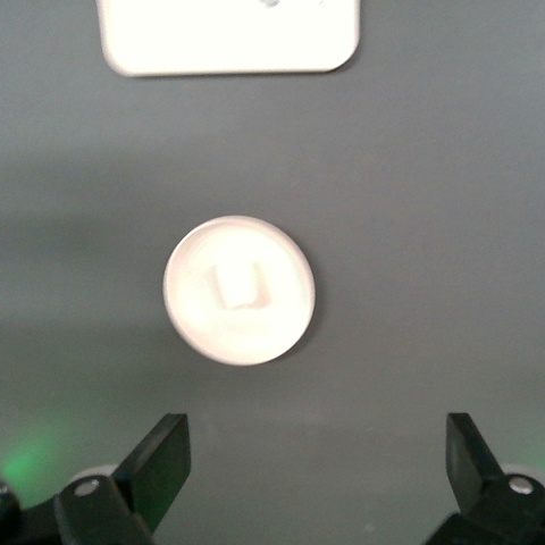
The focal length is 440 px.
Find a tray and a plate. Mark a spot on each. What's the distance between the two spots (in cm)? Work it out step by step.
Tray: pixel (228, 40), depth ≈ 52.4 cm
Plate: pixel (240, 291), depth ≈ 54.8 cm
Difference across the image ≈ 30.3 cm
Depth difference = 54.8 − 52.4 = 2.4 cm
Total distance = √(difference across the image² + depth difference²) = √(30.3² + 2.4²) = 30.4 cm
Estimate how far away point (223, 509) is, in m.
0.69
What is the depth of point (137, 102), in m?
0.55
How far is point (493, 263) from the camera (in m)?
0.56
